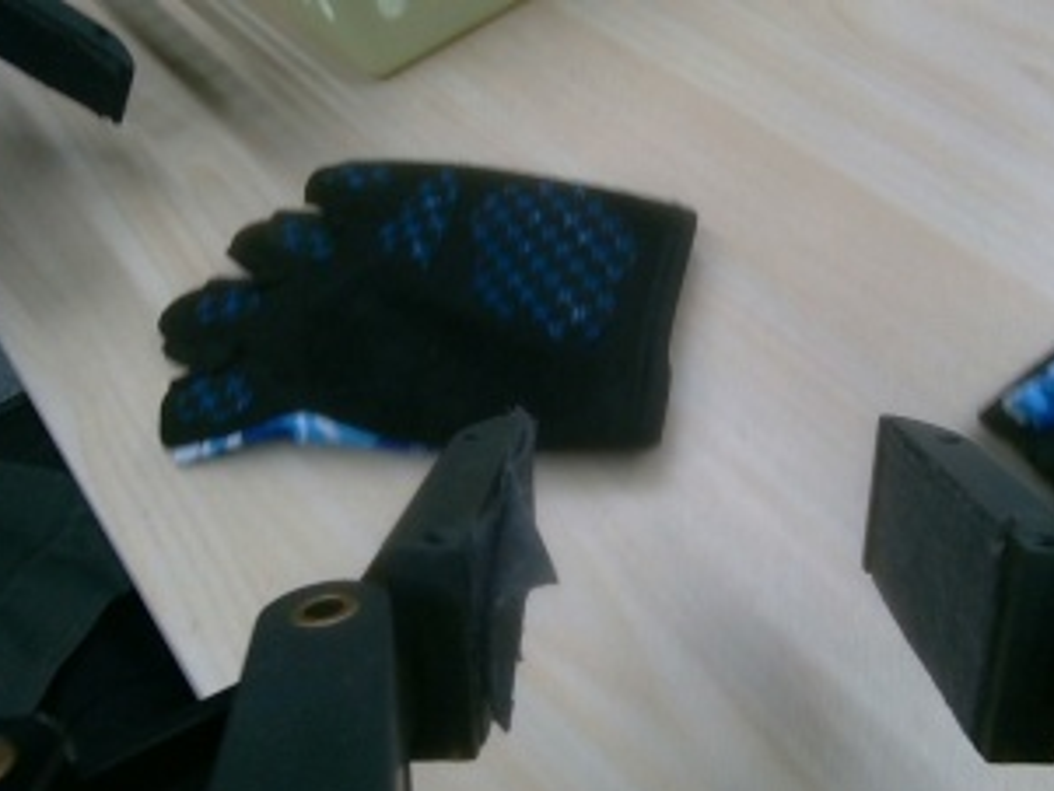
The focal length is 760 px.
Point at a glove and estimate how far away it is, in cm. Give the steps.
Location: (456, 299)
Opposite edges: (162, 316), (677, 300)
Size in pixels = sqrt((677 - 162)^2 + (316 - 300)^2) = 515 px
Physical size ≈ 12.6 cm
Depth = focal length * physical size / size in pixels = 760 * 12.6 / 515 = 18.6 cm
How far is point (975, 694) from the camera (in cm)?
7.5
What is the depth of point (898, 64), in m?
0.221
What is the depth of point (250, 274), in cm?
19.2
